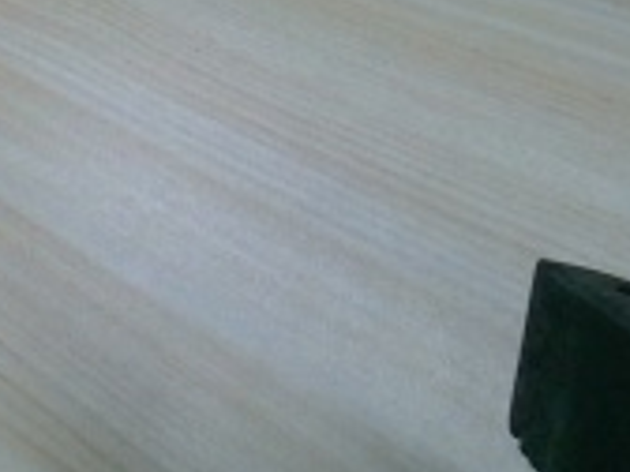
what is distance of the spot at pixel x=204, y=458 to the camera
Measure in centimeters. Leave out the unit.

12.9

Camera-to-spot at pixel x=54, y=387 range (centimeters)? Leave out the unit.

13.6

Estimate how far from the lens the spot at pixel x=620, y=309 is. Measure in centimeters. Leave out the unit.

8.9

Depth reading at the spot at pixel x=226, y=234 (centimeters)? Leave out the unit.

15.2

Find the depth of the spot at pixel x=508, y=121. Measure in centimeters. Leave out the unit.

16.2

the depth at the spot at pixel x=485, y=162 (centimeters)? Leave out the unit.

15.7

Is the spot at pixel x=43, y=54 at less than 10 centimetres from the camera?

No

